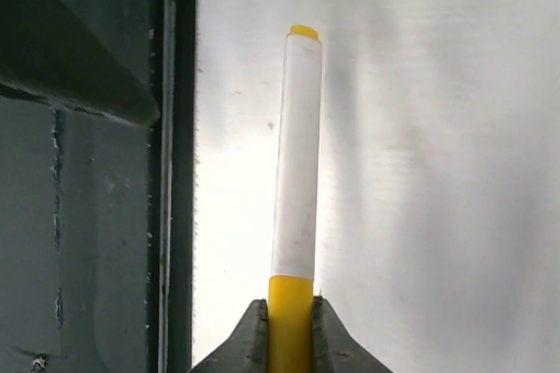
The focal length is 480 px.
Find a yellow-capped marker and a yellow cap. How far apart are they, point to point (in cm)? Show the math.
Yellow-capped marker: pixel (299, 123), depth: about 14.6 cm
Yellow cap: pixel (302, 30), depth: about 15.9 cm
Offset in the image plane: about 3.5 cm
Depth offset = 15.9 - 14.6 = 1.3 cm
Total distance = sqrt(offset in the image plane^2 + depth offset^2) = sqrt(3.5^2 + 1.3^2) = 3.7 cm
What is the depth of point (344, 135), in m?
0.22
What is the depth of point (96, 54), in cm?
16.6
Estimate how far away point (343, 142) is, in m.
0.22
